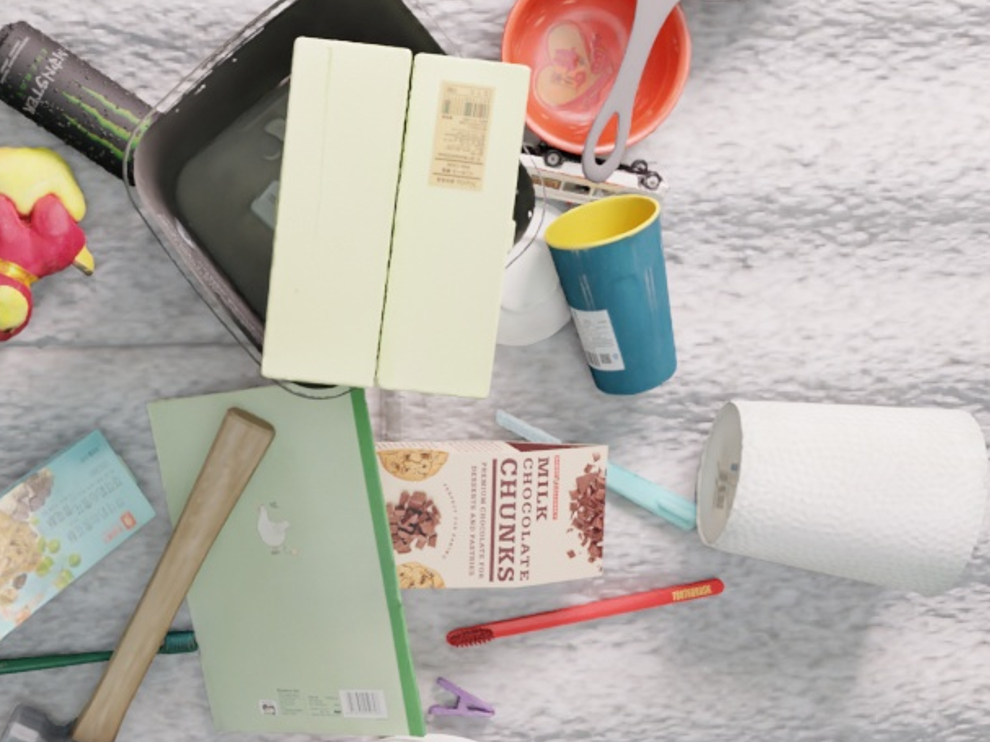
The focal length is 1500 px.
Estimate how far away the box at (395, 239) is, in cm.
83.2
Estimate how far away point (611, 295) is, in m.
0.995
